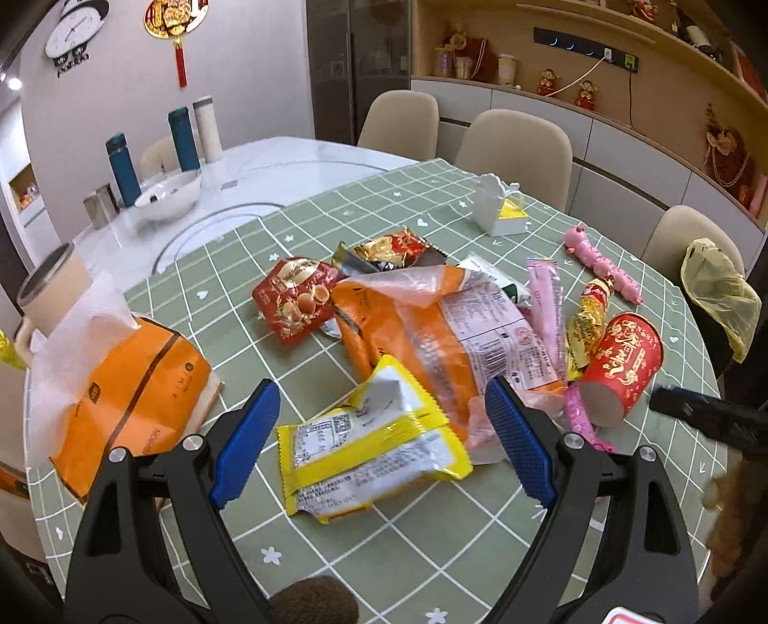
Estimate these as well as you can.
**Question:** what's the real distance the white bowl at pixel (172, 198) to the pink wrapper at pixel (547, 321)
**Answer:** Somewhere around 58.9 centimeters.

**Question:** Determine the physical width of the orange-red wrapper at pixel (292, 297).
**Answer:** I'd estimate 7.7 centimeters.

**Question:** How far back from the lens is the pink wrapper at pixel (547, 321)?
**Answer:** 20.1 centimeters, roughly.

**Question:** Which one is closer up, the white bowl or the orange-red wrapper at pixel (292, 297)?
**Answer:** Going with the orange-red wrapper.

